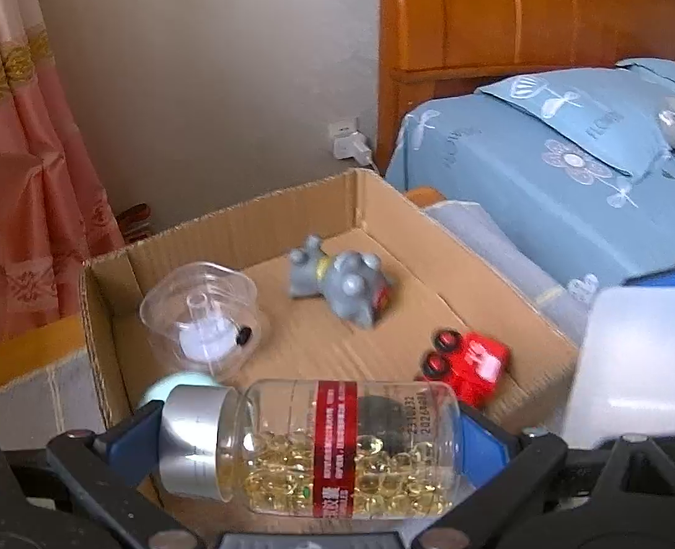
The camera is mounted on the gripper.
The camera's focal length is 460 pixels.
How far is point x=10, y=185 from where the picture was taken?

Maybe 543 mm.

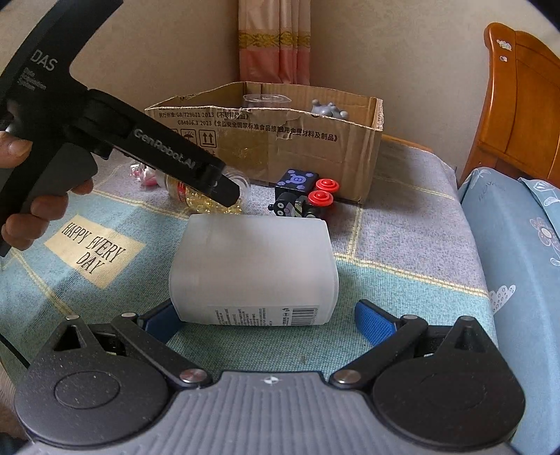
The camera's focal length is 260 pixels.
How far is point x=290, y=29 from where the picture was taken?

Maybe 594 mm.

